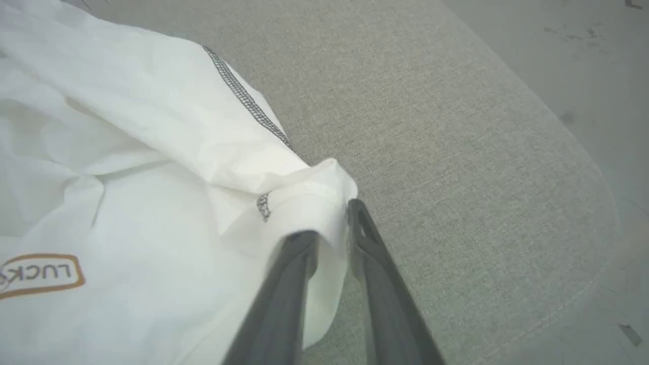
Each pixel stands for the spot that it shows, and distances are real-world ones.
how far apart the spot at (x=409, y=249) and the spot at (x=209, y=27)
~26 cm.
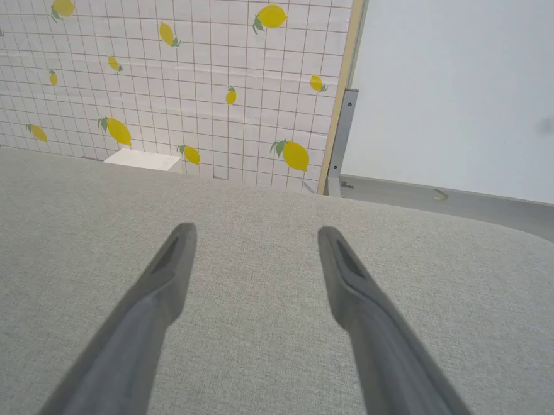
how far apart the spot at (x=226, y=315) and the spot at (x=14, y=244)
~23 cm.
